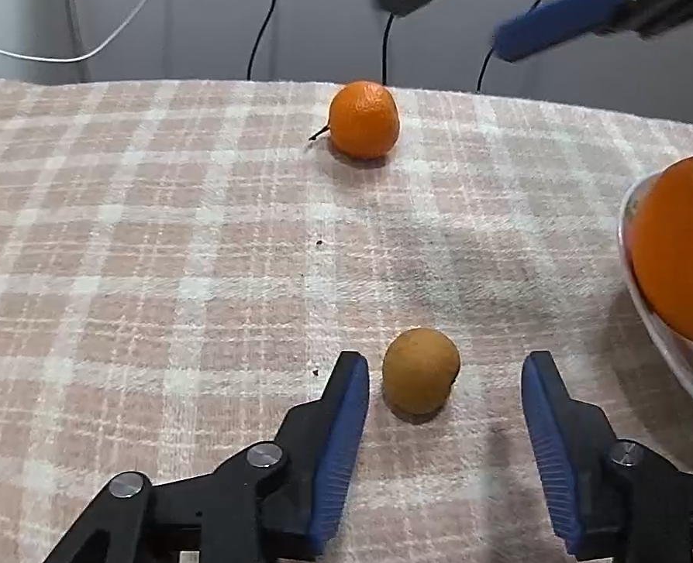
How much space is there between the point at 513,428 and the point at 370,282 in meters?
0.077

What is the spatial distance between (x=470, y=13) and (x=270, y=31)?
199mm

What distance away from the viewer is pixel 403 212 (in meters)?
0.212

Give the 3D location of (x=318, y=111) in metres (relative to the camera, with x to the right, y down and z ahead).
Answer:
(-0.017, -0.092, 0.250)

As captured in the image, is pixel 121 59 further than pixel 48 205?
Yes

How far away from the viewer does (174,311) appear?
17.0 centimetres

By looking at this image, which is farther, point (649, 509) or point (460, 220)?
point (460, 220)

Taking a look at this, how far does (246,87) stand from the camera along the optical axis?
261 millimetres

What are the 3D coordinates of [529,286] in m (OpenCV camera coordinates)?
(0.077, 0.003, 0.191)

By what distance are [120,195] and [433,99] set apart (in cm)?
18.9

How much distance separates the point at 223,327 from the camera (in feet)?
0.553

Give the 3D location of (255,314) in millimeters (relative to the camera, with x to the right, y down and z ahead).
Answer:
(-34, 12, 173)

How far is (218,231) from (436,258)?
92 millimetres

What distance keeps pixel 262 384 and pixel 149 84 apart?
205 mm

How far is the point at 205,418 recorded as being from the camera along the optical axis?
0.147 m

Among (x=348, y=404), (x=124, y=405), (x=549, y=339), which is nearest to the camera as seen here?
(x=348, y=404)

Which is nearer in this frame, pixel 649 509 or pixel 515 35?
pixel 649 509

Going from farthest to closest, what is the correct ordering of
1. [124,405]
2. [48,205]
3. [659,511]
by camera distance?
[48,205]
[124,405]
[659,511]

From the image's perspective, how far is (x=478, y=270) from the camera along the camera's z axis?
0.194m

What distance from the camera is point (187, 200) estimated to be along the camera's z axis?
0.204 metres

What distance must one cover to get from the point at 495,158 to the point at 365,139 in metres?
0.077

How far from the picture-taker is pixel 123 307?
0.169 metres

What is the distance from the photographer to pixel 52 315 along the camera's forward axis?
0.534 ft
